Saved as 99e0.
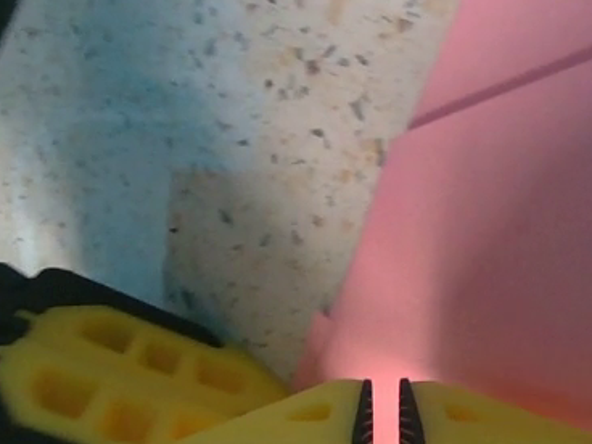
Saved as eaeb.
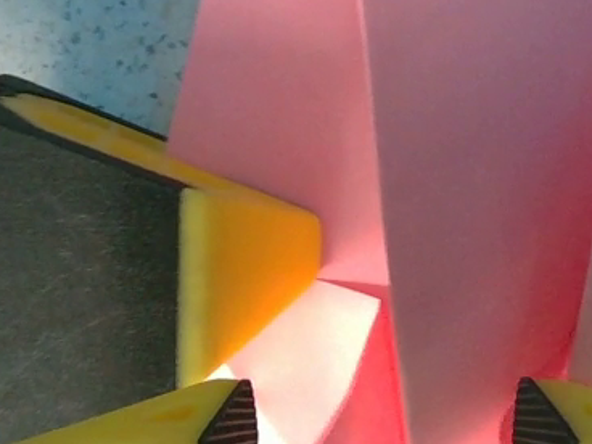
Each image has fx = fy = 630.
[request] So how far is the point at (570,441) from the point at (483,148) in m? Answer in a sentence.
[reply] The distance is about 0.050 metres.
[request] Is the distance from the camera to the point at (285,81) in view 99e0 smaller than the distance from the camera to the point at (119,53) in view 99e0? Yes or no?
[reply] Yes
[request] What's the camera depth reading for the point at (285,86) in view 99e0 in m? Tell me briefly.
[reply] About 0.117 metres from the camera.
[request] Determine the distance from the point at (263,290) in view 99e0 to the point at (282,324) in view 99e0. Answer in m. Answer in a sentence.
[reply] I get 0.008 metres.
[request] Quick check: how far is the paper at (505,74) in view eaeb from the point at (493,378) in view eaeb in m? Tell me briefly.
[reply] Somewhere around 0.054 metres.
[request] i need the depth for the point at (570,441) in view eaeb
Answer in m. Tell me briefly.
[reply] 0.071 metres.
